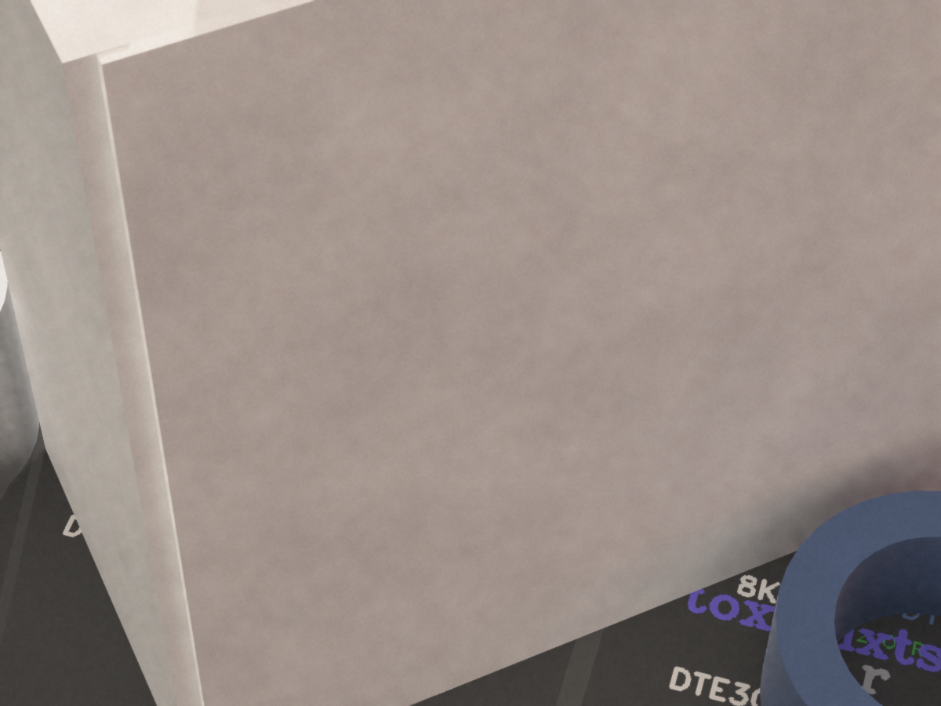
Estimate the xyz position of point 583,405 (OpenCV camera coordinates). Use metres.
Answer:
(0.034, 0.016, 0.689)

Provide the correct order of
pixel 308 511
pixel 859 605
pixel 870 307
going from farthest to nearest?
pixel 859 605, pixel 870 307, pixel 308 511

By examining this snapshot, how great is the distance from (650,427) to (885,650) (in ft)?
0.47

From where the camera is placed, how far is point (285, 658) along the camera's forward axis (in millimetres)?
720

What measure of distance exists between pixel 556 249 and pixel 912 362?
185mm

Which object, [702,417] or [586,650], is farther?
[586,650]

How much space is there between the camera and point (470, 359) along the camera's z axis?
64.6 centimetres

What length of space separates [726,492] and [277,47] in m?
0.30

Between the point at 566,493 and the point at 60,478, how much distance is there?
0.694ft

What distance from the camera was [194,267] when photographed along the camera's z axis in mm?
566

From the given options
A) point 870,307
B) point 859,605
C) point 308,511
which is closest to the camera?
point 308,511

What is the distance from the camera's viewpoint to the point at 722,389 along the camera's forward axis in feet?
2.35

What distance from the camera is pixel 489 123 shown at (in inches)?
22.63

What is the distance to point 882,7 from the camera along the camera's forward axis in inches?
24.04

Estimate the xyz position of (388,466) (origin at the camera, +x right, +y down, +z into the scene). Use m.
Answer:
(-0.024, 0.034, 0.667)

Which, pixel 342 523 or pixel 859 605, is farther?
pixel 859 605

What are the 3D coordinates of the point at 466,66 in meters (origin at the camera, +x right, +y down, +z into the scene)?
(-0.001, -0.071, 0.555)

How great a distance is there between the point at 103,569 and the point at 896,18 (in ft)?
1.14

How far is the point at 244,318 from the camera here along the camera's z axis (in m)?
0.59

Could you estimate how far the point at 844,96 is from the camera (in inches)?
24.91

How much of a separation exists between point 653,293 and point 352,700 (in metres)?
0.19

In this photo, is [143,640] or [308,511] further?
[143,640]

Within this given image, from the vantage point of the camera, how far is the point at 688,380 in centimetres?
70.5
